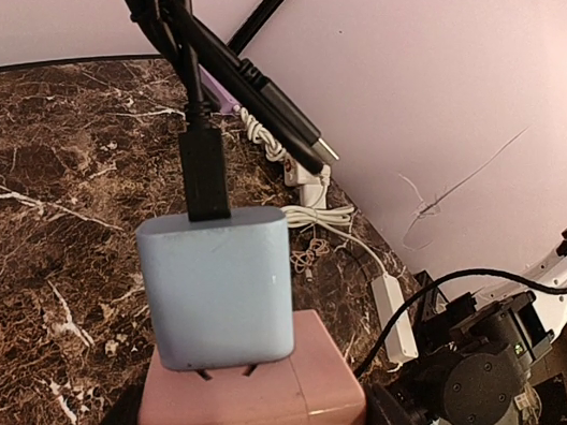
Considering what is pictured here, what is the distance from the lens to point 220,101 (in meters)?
0.641

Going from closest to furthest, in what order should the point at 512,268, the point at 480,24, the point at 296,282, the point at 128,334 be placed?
the point at 128,334 → the point at 296,282 → the point at 480,24 → the point at 512,268

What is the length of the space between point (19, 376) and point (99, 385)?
69mm

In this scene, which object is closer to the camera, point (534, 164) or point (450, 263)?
point (534, 164)

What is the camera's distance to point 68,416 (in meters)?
0.225

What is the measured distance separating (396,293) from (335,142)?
1.278ft

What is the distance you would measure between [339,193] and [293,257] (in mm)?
291

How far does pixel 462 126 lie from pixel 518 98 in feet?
0.471

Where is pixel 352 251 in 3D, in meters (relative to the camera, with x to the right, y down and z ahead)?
(0.127, 0.072, 0.668)

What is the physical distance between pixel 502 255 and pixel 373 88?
49.5 centimetres

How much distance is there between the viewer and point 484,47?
2.104 feet

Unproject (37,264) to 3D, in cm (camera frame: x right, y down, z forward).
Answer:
(-22.3, 4.8, 28.0)

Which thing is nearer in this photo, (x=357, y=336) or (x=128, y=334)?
(x=128, y=334)

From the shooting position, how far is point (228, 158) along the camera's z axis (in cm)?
57.9

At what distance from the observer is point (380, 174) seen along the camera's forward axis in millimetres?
834

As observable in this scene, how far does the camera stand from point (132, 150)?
44.7 cm

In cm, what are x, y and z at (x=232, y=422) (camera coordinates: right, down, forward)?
(-1.1, 4.9, 7.6)

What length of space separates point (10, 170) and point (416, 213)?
0.792 metres

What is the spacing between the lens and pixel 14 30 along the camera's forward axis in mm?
346

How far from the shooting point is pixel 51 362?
0.792 ft

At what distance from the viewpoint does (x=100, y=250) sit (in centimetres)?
33.7

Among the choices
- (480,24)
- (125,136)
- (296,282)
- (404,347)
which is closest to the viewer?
(125,136)
